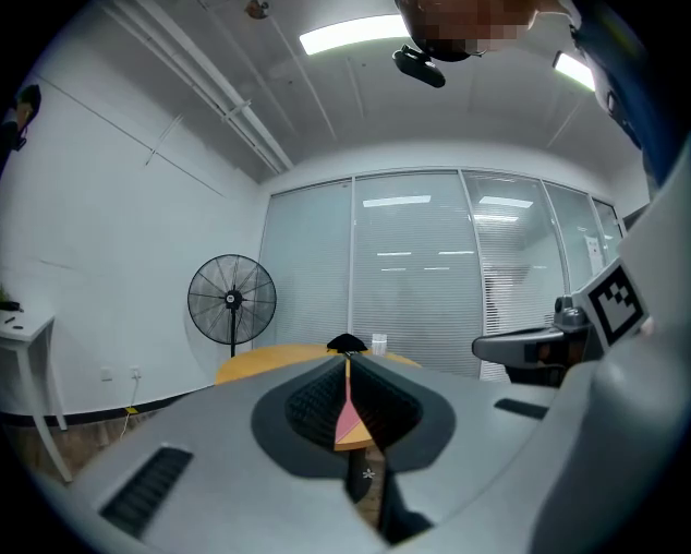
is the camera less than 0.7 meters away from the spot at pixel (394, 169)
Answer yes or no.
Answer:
No
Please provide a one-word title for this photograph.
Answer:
Gripper
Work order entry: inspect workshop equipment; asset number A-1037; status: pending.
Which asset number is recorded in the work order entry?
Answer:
A-1037
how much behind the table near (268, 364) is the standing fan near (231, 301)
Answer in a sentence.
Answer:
Taking the table near (268, 364) as the reference, the standing fan near (231, 301) is farther away by 0.52 meters.
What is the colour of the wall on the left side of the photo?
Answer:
White
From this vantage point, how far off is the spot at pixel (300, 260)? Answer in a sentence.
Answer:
Seen from the camera, the spot at pixel (300, 260) lies at a depth of 1.52 meters.
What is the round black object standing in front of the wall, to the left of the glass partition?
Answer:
It is a standing fan with a wire cage.
